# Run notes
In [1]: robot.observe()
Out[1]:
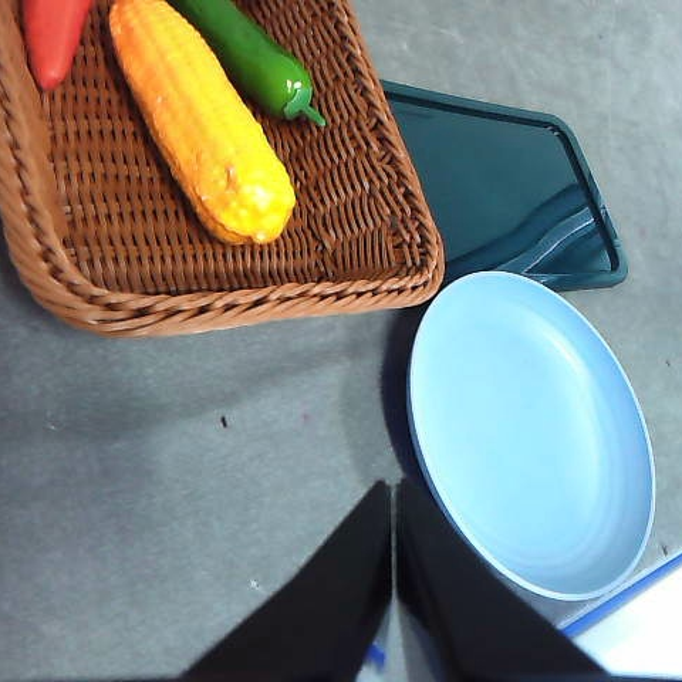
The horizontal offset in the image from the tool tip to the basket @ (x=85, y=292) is 10.8 centimeters to the left.
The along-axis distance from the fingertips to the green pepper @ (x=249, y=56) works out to 27.5 centimeters.
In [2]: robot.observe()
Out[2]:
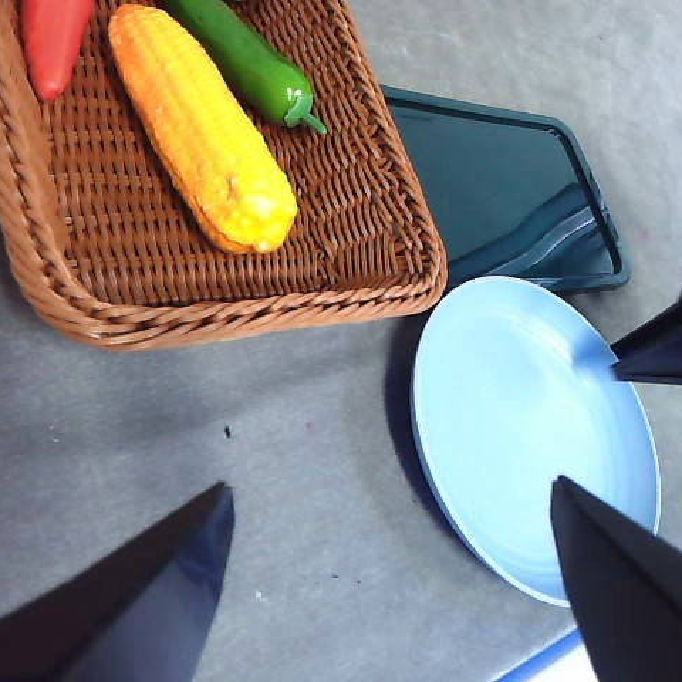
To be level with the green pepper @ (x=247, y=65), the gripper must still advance 27.2 centimeters.
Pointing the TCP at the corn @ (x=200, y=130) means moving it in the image up.
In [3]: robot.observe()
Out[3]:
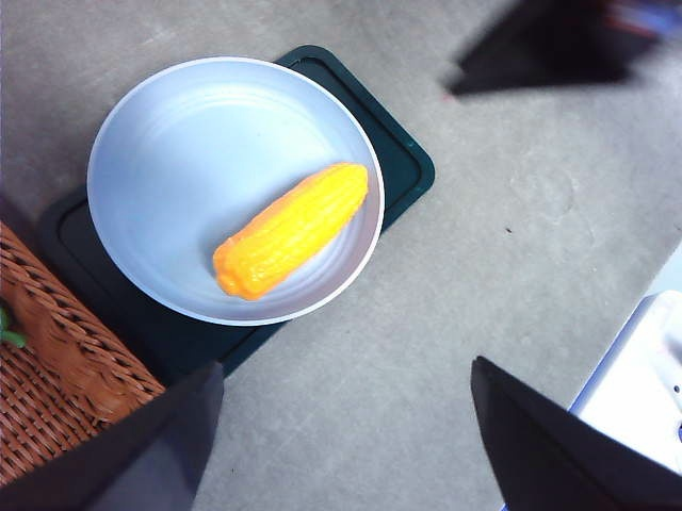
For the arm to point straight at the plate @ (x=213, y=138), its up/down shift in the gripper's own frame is 2.4 centimeters up.
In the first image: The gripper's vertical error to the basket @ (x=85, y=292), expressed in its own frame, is 0.9 centimeters up.
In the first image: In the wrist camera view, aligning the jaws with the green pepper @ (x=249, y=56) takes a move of 7.9 centimeters to the left and 9.3 centimeters up.
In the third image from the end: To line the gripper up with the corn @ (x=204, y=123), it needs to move 8.7 centimeters to the left.
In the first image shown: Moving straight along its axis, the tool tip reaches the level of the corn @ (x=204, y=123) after 20.4 centimeters.
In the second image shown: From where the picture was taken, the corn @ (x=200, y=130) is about 29.2 centimeters away.
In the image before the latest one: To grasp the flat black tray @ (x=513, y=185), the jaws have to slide right.
